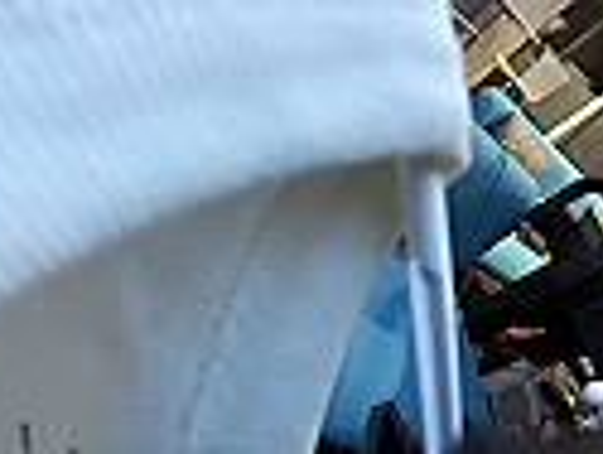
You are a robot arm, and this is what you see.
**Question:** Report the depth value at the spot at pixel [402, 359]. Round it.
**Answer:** Approximately 81 cm

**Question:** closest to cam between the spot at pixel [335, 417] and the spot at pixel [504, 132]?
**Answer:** The spot at pixel [335, 417]

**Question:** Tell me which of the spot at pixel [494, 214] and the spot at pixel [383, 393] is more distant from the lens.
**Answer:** The spot at pixel [494, 214]

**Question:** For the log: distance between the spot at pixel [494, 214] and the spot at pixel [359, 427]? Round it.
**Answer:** Approximately 64 cm

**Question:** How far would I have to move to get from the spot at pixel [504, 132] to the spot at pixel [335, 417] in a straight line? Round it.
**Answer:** Approximately 152 cm

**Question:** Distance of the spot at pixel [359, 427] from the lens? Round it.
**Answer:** Approximately 69 cm

